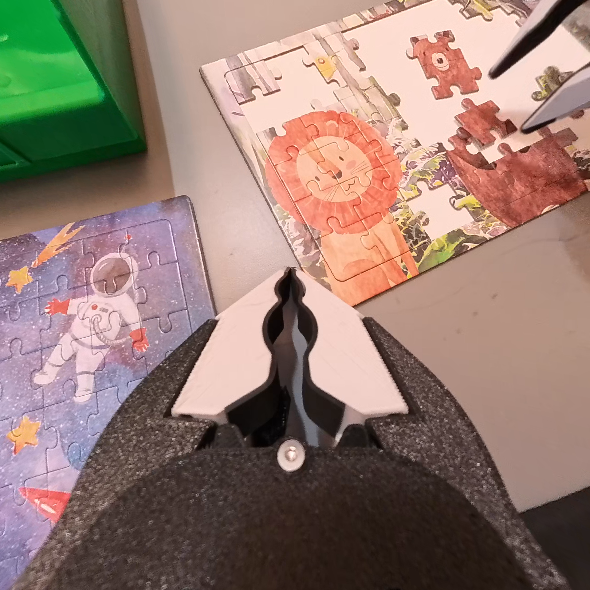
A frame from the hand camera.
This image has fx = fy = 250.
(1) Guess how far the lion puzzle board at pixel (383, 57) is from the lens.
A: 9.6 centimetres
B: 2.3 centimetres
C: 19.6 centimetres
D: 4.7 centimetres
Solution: C
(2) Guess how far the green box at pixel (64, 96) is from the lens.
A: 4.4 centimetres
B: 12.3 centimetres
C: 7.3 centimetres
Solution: B
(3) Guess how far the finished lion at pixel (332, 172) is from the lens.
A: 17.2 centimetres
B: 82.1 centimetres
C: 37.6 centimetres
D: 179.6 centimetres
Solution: A
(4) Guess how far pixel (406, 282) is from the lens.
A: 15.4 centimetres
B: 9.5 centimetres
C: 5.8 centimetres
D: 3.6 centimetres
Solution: A
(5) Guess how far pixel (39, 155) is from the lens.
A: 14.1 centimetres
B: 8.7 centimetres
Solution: A
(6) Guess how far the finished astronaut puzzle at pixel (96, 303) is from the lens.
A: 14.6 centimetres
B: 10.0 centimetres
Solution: A
